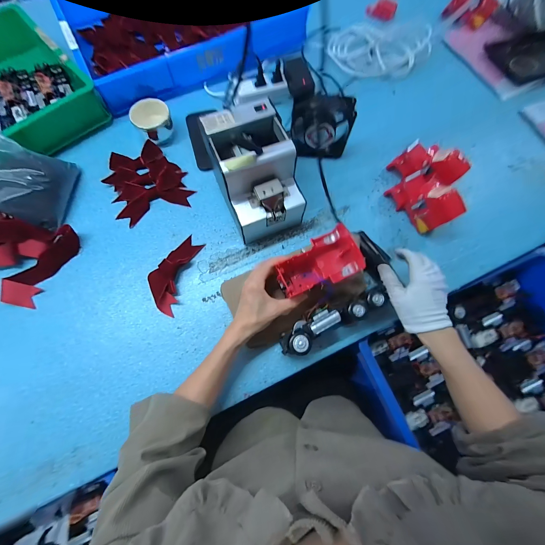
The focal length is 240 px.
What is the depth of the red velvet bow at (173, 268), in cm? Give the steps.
Opposite edges: (190, 235), (158, 309)
True size ≈ 15.1 cm
Size in the image = √((190 − 158)² + (309 − 235)²) = 81 px
Distance = focal length × true size / size in the image = 240 × 15.1 / 81 = 44.7 cm
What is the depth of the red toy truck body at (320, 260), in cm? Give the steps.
Opposite edges: (280, 288), (357, 244)
True size ≈ 13.7 cm
Size in the image = √((357 − 280)² + (288 − 244)²) = 89 px
Distance = focal length × true size / size in the image = 240 × 13.7 / 89 = 36.9 cm
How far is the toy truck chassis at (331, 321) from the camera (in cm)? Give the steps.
Opposite edges: (282, 351), (382, 287)
True size ≈ 20.1 cm
Size in the image = √((382 − 282)² + (351 − 287)²) = 119 px
Distance = focal length × true size / size in the image = 240 × 20.1 / 119 = 40.5 cm
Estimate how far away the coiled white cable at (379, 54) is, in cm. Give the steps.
Opposite edges: (327, 51), (431, 50)
True size ≈ 27.4 cm
Size in the image = √((431 − 327)² + (51 − 50)²) = 104 px
Distance = focal length × true size / size in the image = 240 × 27.4 / 104 = 63.2 cm
